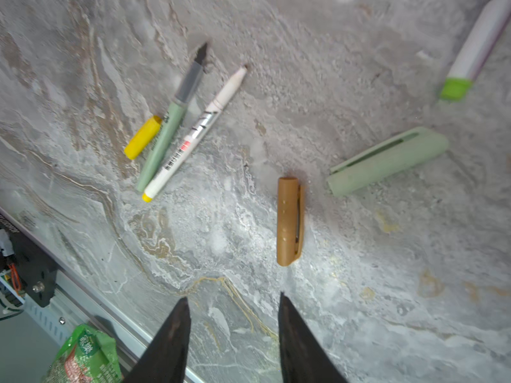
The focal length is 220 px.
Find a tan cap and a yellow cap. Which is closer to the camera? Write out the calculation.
Tan cap: pixel (288, 222), depth ≈ 14.3 cm
Yellow cap: pixel (142, 136), depth ≈ 17.5 cm
Compare the depths: 14.3 < 17.5
Closer to the camera: tan cap
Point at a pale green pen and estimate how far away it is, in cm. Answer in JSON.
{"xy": [165, 139], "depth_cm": 16.9}
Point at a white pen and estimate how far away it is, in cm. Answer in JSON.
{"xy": [192, 136], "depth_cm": 15.9}
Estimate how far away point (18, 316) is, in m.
0.32
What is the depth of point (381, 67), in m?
0.12
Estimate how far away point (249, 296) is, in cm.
17.7
